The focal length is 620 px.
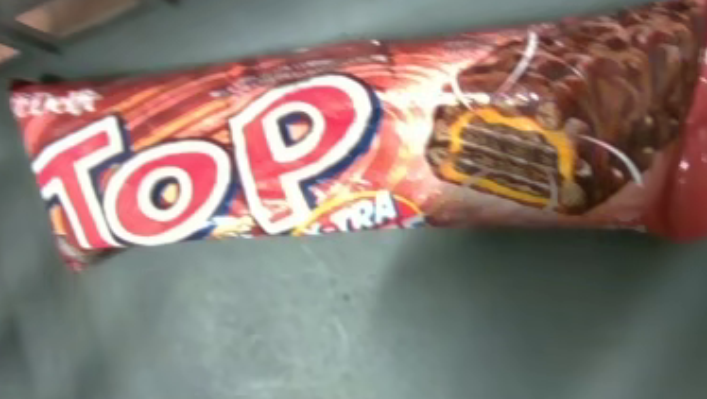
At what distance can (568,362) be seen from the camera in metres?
0.139

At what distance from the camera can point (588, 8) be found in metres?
0.136

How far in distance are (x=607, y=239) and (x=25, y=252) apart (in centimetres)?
16.3

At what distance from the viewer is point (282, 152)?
0.432 ft

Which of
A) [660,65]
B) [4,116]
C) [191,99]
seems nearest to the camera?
[660,65]

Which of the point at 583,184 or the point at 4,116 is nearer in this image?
the point at 583,184

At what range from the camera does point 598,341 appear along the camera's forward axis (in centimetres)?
13.7

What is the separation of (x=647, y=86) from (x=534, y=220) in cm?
3.3

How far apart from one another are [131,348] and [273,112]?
3.44 inches

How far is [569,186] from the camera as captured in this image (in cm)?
11.9

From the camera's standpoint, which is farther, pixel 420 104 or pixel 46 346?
pixel 46 346

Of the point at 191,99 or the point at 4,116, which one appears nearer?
the point at 191,99

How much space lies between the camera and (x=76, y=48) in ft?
0.532

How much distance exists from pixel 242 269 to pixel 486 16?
8.8cm

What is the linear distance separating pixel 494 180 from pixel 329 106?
38mm

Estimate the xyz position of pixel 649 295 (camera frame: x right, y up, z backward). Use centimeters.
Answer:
(6.7, -2.2, -13.4)

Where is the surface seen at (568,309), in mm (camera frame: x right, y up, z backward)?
(50, -26, -139)

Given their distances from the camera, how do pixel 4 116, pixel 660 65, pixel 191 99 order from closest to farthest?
1. pixel 660 65
2. pixel 191 99
3. pixel 4 116

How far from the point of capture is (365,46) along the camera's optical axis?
0.459 ft

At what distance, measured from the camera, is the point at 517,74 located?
0.394ft

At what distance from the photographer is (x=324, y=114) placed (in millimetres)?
132

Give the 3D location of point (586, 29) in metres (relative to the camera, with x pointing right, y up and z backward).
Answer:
(0.045, 0.033, -0.119)
